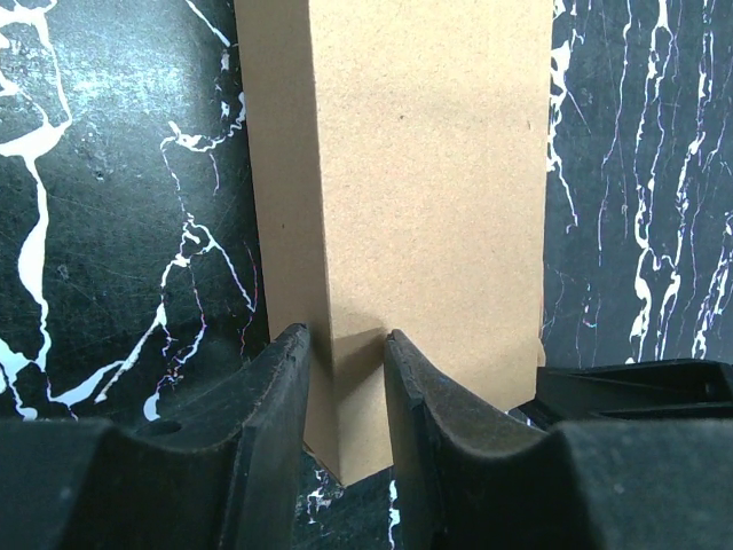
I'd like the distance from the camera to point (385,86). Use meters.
0.132 meters
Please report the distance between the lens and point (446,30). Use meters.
0.139 meters
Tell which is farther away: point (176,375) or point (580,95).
point (580,95)
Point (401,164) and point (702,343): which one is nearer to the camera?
point (401,164)
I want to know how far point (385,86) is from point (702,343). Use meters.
0.412 meters
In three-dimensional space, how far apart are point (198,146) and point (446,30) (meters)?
0.083 meters
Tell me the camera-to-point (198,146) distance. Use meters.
0.158 meters
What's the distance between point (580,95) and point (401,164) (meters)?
0.172 meters
